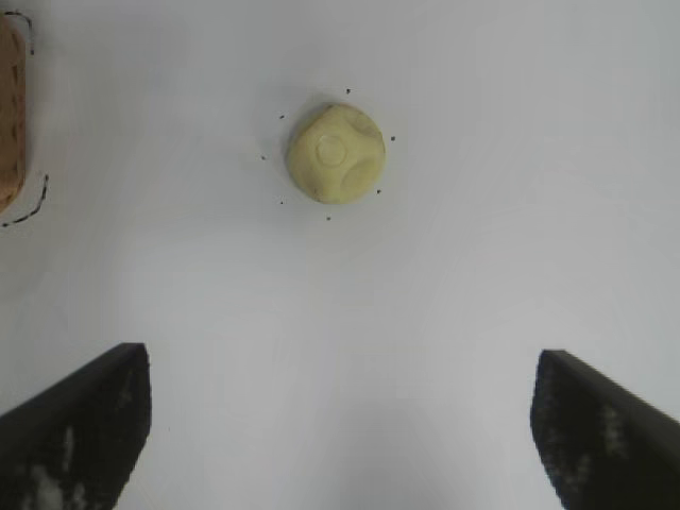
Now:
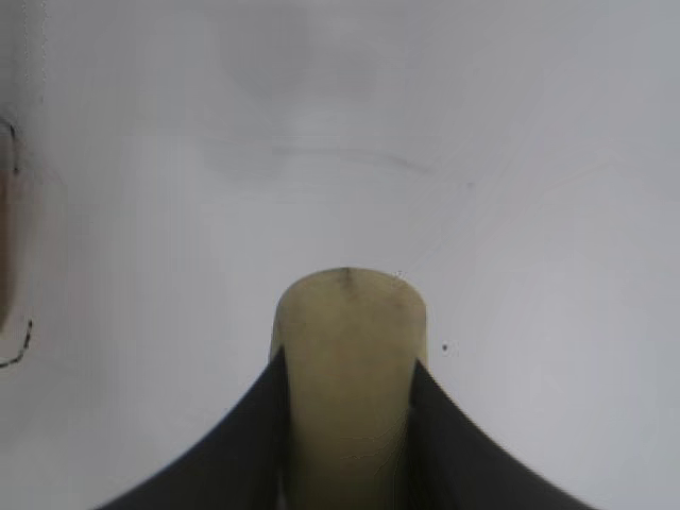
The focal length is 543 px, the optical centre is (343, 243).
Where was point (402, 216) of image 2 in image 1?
[342, 27]
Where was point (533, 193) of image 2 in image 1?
out of view
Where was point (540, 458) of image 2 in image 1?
[487, 212]
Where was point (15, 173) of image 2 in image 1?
out of view
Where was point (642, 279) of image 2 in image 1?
[545, 47]
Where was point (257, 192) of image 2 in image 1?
[222, 27]
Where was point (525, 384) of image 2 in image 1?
[464, 150]
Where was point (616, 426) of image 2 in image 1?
[547, 173]
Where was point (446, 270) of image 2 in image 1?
[385, 65]
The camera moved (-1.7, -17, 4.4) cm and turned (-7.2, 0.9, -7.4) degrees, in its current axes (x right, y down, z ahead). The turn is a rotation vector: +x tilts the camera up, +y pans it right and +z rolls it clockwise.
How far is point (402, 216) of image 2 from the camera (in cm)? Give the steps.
In image 1: (342, 27)
Lens distortion: small
Corrected for the turn = (342, 27) rotated by (7.2, -0.9, 7.4) degrees = (367, -55)
Disparity in y = -55 − 216 = -271 px
Pixels from centre = -55 − 243 = -298 px
Depth = (focal length × move down − pixels from centre × move ahead) ÷ disparity = (543 × (-17) − (-298) × 4.4) ÷ (-271) = (-9231 − (-1311.2)) ÷ (-271) = -7919.8 ÷ (-271) = 29.2 cm
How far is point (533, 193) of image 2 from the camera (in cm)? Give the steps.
In image 1: out of view, so can't triangulate
Depth by eye ≈ 29.0 cm
